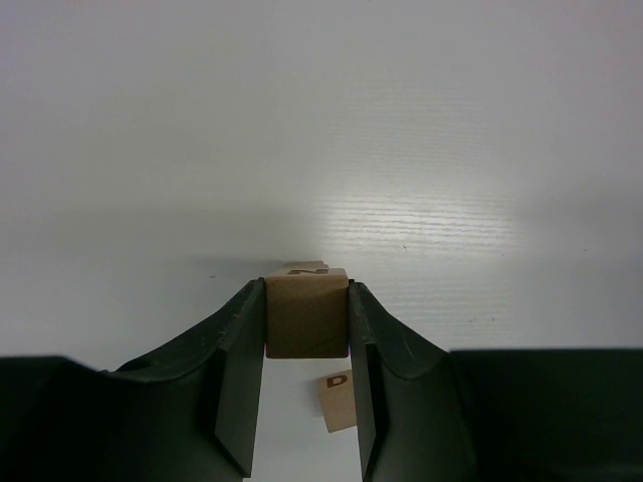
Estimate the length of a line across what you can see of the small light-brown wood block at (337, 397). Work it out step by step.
True size ~ 3.8 cm
Edge pixels: (333, 374), (343, 427)
Apparent size = sqrt((343 - 333)**2 + (427 - 374)**2) = 54 px
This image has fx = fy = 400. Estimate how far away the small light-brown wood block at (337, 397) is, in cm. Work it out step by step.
Distance = focal length * true size / apparent size = 400 * 3.8 / 54 = 28.1 cm
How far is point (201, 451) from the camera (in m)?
0.069
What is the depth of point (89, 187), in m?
0.295
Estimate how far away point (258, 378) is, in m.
0.124
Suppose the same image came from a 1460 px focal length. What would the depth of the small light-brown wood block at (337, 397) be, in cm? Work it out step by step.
Distance = focal length * true size / apparent size = 1460 * 3.8 / 54 = 102.7 cm
